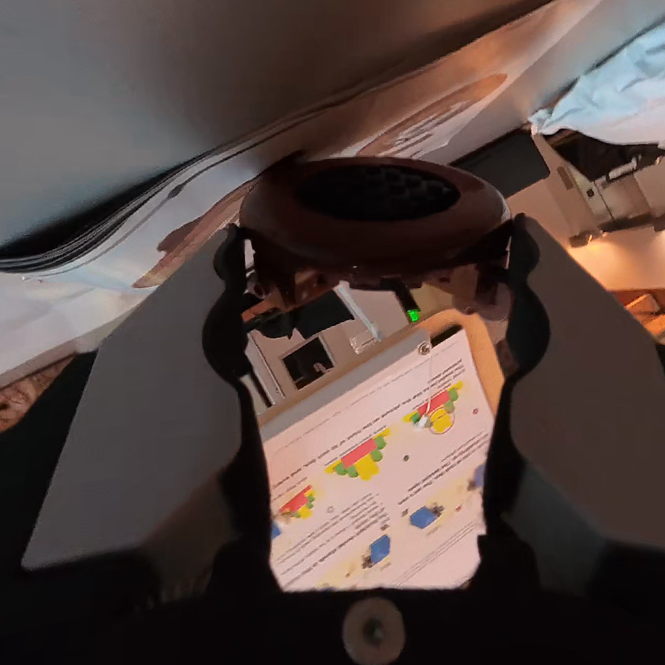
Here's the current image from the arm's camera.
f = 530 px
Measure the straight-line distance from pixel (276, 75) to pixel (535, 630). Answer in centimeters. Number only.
9.4

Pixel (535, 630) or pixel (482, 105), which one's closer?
pixel (535, 630)

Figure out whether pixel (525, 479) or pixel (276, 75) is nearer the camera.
pixel (525, 479)

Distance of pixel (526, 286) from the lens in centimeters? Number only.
10.1

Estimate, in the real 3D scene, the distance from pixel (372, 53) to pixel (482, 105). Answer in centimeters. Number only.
15.3

